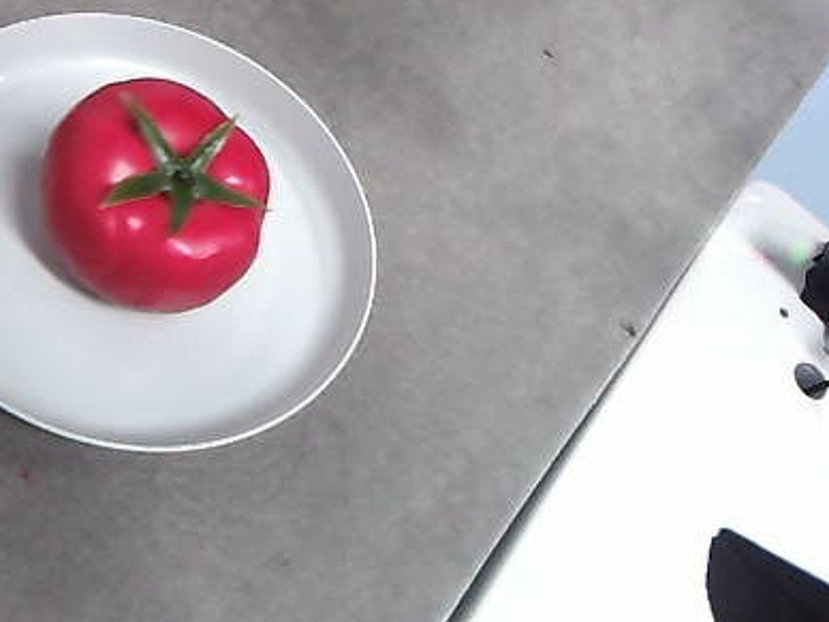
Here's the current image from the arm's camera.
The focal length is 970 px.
hmm, the plate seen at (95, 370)... left of my hand or right?
Answer: Left, I think.
Which way is the tomato from the fingertips, left or right, and how far? A rough figure will do.
Answer: Looks like 0.07 metres to the left.
How deep is the tomato relative to the fingertips, in the gripper's pointing direction? A rough figure will do.
Answer: 0.22 metres ahead.
What is the remaining forward travel for the fingers to reach the plate? A rough figure will do.
Answer: 0.22 metres along the approach axis.
